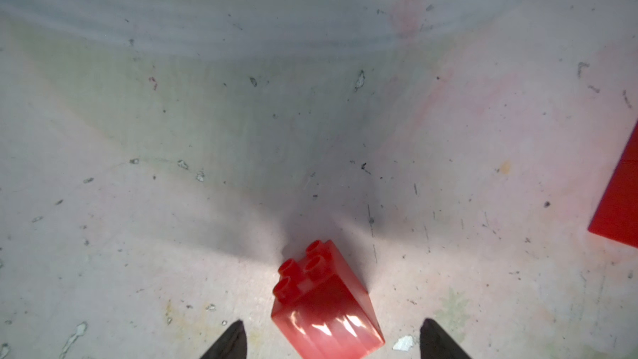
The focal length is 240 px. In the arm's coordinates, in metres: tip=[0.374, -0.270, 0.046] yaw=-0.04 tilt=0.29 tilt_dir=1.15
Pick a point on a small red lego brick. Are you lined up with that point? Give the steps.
Small red lego brick: at (323, 309)
Spot straight below the gripper: (333, 322)
Error right in the picture ≈ -0.003 m
Error up in the picture ≈ 0.005 m
Picture right, in the arm's axes = (cos(yaw), sin(yaw)) = (cos(-0.04), sin(-0.04)) = (0.999, -0.040)
Picture up, in the arm's axes = (-sin(yaw), cos(yaw)) = (0.040, 0.999)
Move = error right * picture right + error up * picture up = -0.003 * (0.999, -0.040) + 0.005 * (0.040, 0.999) = (-0.003, 0.005) m
Target = tip + move = (0.374, -0.270) + (-0.003, 0.005) = (0.371, -0.265) m
Distance to move = sqrt((-0.003)^2 + 0.005^2) = 0.006 m
Lined up (within 0.02 m)? 0.006 < 0.02, so yes
